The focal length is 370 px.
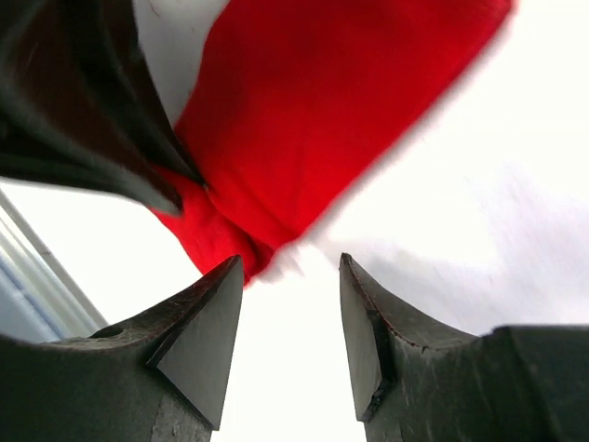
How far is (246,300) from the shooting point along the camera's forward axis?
21.7 centimetres

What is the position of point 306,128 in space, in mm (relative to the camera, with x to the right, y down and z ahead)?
(5, -38, 151)

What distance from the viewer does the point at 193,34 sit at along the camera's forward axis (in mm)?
160

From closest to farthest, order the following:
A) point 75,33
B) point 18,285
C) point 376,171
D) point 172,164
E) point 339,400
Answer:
point 75,33 → point 376,171 → point 172,164 → point 339,400 → point 18,285

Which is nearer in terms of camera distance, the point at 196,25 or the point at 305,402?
the point at 196,25

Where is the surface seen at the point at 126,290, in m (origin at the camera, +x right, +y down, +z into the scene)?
(-0.123, 0.051, 0.269)

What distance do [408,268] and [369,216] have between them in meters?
0.029

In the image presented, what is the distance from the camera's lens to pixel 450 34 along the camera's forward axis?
0.387 feet

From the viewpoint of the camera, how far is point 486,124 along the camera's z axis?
0.410 feet

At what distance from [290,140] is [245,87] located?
0.097ft

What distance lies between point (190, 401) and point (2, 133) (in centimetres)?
11.3

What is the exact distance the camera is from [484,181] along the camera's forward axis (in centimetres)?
13.3

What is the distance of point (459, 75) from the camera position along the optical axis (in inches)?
4.82

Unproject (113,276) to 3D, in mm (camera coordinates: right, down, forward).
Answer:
(-133, 41, 269)

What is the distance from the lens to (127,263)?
0.834ft

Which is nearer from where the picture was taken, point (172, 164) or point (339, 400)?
point (172, 164)

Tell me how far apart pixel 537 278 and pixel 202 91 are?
6.33 inches

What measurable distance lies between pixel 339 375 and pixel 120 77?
183 millimetres

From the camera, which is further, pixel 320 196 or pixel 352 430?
pixel 352 430

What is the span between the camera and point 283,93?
0.150m

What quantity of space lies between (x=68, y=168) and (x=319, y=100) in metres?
0.105

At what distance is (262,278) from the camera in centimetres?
20.3

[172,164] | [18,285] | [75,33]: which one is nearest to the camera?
[75,33]
